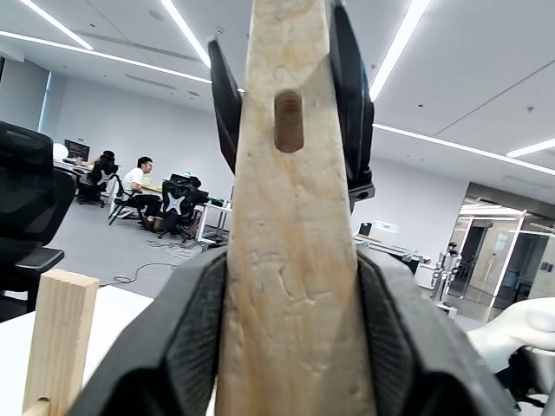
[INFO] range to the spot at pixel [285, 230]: 81 millimeters
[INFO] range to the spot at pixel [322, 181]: 88 millimeters
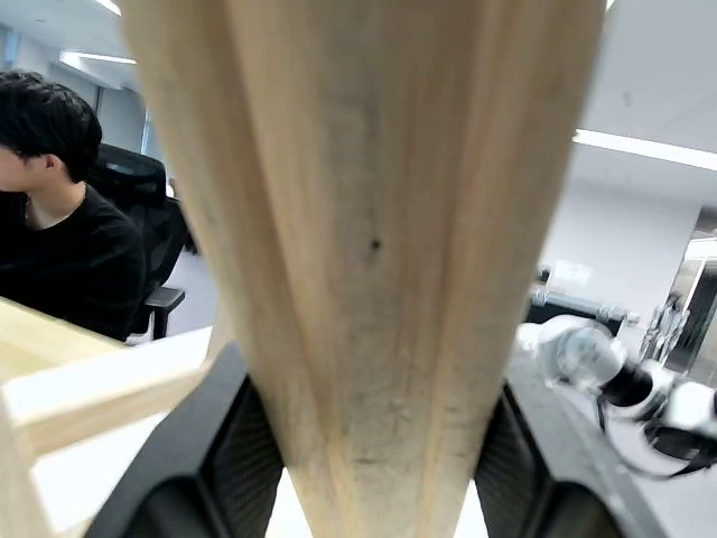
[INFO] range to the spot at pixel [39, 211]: 844 millimeters
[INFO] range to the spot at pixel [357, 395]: 60 millimeters
